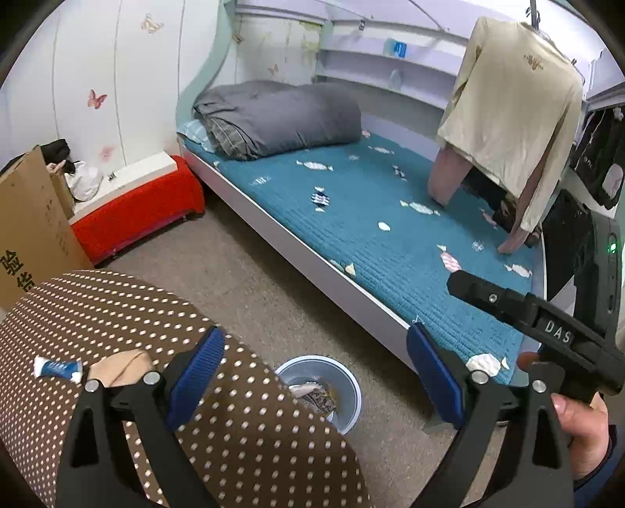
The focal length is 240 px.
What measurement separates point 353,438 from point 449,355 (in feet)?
2.736

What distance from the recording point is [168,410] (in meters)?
0.058

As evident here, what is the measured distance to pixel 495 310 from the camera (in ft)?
0.360

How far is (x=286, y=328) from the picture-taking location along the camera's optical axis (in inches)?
37.39

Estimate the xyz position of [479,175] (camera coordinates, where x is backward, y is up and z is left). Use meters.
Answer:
(-1.020, 0.468, -0.901)

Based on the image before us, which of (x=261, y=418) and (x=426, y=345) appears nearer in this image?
(x=426, y=345)

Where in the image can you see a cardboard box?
[27, 226]

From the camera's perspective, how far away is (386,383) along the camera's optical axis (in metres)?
0.822

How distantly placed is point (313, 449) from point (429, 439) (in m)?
0.891

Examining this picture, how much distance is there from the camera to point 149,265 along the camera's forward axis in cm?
106.9

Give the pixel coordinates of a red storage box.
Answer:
(136, 215)

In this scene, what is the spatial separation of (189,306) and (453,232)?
2.984 ft

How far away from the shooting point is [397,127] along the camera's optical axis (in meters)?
1.427

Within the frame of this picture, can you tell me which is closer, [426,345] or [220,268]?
[426,345]

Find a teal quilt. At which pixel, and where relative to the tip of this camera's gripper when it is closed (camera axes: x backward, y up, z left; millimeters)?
(390, 234), offset (-620, 122, -248)

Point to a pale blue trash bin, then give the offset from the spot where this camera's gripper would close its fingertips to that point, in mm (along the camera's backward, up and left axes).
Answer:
[347, 384], offset (-475, -310, -93)

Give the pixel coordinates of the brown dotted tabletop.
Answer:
(156, 312)

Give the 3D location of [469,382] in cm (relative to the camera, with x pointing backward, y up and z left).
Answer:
(-6.5, -4.4, -5.6)

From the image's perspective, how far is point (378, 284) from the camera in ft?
1.973

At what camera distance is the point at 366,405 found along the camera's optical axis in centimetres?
75.8

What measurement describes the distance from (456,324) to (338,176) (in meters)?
0.766

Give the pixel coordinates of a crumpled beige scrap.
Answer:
(118, 367)

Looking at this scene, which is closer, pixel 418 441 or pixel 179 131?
pixel 418 441
